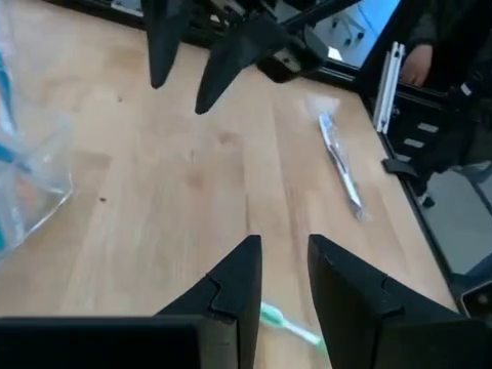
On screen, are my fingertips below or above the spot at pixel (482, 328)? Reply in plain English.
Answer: The fingertips appear above the spot at pixel (482, 328) in the 2D image.
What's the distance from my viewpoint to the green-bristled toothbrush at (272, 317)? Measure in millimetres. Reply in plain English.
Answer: Measured from the camera, the green-bristled toothbrush at (272, 317) is 268 millimetres away.
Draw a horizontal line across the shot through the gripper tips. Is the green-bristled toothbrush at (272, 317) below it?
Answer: Yes.
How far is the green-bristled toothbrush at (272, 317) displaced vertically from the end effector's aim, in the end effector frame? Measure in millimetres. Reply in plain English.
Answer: For the arm to point straight at the green-bristled toothbrush at (272, 317), its up/down shift in the gripper's own frame is 135 millimetres down.
